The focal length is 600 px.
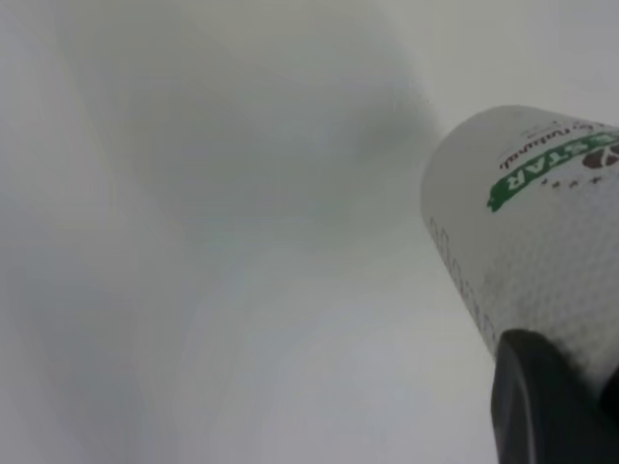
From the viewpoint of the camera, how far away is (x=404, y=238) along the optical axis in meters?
0.329

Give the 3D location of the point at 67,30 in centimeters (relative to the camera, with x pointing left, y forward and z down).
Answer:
(11.8, 29.9, -9.8)

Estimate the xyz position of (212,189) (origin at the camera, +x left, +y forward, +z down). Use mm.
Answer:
(51, 315, -22)

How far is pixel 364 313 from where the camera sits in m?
0.332

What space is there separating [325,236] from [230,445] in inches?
5.02

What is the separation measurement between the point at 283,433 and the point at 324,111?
0.584ft

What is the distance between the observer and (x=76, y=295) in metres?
0.314

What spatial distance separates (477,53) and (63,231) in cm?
23.3

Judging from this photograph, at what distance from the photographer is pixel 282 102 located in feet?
1.027

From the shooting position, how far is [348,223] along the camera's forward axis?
32.5 centimetres

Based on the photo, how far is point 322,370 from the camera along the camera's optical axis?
334 millimetres

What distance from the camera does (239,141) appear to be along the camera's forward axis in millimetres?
313

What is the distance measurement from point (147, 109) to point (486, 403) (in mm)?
247

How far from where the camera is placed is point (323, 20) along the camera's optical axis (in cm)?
30.9

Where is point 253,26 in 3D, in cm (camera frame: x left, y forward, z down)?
(2.8, 30.7, -10.4)

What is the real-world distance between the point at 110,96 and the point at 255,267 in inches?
4.46

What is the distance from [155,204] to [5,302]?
90 mm

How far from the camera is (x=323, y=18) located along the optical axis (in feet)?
1.014

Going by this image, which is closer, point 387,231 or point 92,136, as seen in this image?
point 92,136
